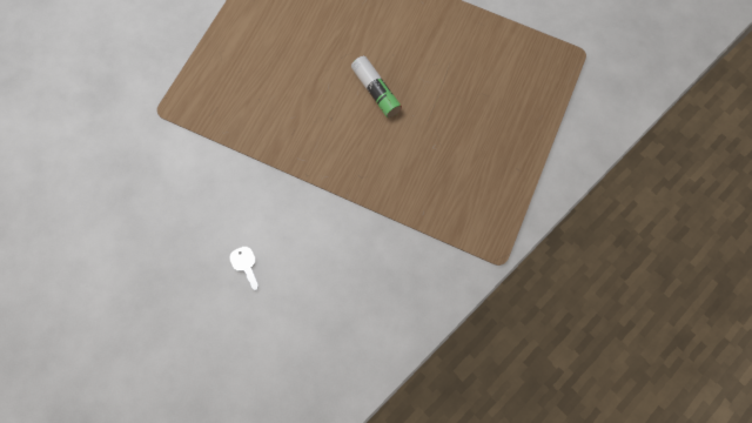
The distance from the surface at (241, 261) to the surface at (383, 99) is 20.4 centimeters.
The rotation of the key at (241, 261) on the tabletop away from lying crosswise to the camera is 64 deg.
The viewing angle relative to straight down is 19 deg.
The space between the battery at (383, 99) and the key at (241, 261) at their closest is 18.2 centimeters.
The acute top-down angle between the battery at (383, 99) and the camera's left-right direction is 57 deg.
